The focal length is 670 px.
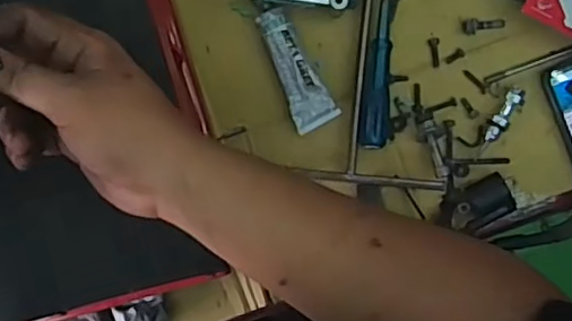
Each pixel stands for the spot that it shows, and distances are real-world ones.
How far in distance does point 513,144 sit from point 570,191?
0.08 m

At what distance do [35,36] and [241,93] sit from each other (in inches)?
11.72

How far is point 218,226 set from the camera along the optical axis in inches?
15.29

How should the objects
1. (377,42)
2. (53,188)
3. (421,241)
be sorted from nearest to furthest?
(421,241) → (53,188) → (377,42)

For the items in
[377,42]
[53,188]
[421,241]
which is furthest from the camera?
[377,42]

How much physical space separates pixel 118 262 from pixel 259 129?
0.21 metres

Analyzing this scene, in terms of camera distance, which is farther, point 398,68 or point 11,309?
point 398,68

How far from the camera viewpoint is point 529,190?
67.5 cm

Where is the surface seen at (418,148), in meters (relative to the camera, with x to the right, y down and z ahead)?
(0.135, -0.012, 0.665)

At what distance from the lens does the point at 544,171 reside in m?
0.67

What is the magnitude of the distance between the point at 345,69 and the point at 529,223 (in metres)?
0.25

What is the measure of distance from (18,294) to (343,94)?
332 mm

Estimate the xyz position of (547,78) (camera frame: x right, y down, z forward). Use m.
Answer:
(0.264, -0.083, 0.652)

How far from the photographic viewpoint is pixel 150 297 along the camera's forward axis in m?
0.66

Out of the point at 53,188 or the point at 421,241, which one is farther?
the point at 53,188

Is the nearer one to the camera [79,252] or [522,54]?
[79,252]

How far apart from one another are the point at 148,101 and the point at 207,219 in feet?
0.24

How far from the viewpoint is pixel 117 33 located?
20.24 inches

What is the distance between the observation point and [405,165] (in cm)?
67.5

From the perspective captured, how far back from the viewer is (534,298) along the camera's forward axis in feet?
1.21

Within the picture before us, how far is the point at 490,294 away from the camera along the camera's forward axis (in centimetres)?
36.6

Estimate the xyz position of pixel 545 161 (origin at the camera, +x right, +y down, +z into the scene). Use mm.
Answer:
(268, 0, 666)

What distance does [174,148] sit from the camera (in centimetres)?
37.3
